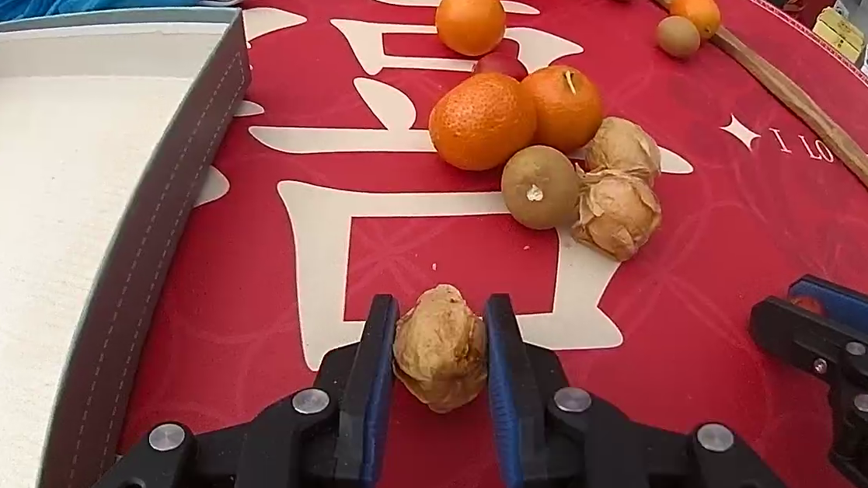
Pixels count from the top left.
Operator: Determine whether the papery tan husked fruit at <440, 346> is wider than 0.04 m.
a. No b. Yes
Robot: a
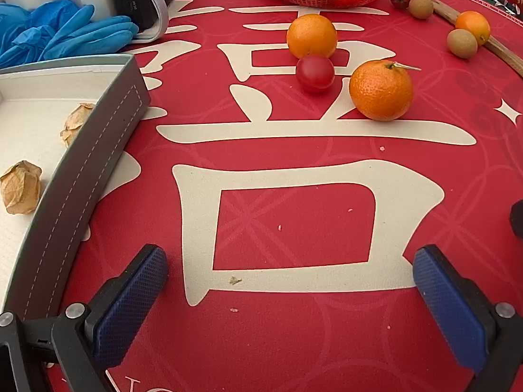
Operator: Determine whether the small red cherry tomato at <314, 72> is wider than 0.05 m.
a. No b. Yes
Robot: a
